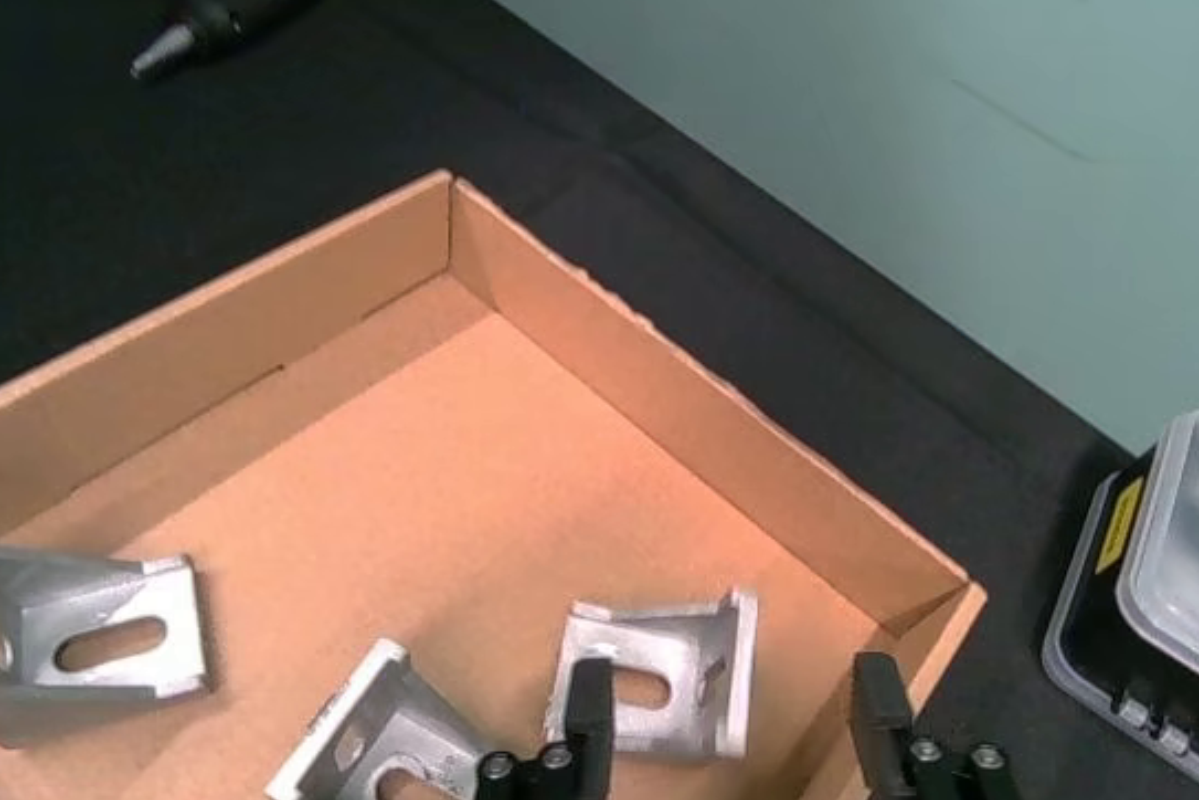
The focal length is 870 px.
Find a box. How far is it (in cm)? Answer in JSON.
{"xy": [400, 429], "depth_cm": 25.5}
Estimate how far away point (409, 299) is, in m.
0.28
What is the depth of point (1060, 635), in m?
0.26
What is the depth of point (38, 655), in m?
0.19
